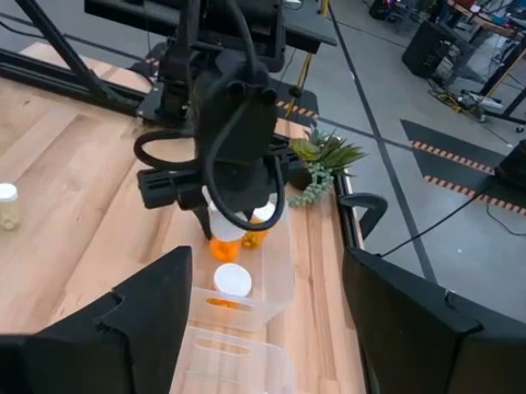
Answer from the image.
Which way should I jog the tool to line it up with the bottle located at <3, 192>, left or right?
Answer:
Left.
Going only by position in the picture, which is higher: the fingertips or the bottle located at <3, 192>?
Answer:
The bottle located at <3, 192>.
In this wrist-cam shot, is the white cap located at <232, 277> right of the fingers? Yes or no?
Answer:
No.
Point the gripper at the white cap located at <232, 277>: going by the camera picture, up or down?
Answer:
Down.
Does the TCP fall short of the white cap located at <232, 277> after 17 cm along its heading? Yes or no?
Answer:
Yes.
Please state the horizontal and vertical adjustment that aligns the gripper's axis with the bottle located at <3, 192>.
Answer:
Left by 29.1 cm, down by 8.4 cm.
